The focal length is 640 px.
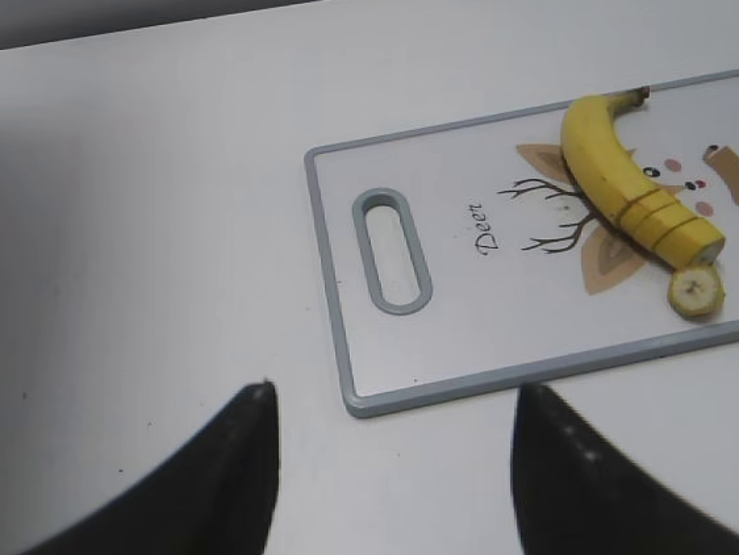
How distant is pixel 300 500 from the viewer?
1.099 feet

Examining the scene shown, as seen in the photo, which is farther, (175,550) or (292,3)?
(292,3)

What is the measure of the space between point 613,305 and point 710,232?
0.225ft

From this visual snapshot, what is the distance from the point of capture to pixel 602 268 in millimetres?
404

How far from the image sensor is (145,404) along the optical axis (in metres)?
0.373

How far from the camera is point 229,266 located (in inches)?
16.95

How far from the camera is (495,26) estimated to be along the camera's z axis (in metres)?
0.578

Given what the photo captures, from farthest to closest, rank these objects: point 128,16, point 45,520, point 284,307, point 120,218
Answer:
point 128,16 > point 120,218 > point 284,307 > point 45,520

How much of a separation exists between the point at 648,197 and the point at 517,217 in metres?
0.083

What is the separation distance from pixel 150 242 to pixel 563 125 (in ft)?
0.988

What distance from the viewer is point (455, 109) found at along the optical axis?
1.680 ft

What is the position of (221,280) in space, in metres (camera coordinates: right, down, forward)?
(-0.096, 0.002, 0.423)

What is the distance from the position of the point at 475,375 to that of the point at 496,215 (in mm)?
124

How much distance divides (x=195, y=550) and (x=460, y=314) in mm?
324

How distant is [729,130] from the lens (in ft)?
1.510

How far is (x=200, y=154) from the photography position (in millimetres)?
498

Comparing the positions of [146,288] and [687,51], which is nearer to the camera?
[146,288]

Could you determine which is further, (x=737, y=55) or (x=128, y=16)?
(x=128, y=16)

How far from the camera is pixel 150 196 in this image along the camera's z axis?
1.553 feet

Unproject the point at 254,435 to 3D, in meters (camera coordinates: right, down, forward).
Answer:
(-0.018, 0.025, 0.102)

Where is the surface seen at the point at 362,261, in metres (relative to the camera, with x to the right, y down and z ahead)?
(-0.005, -0.011, 0.423)

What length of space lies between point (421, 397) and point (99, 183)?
0.293m

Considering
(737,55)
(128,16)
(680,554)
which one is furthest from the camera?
(128,16)
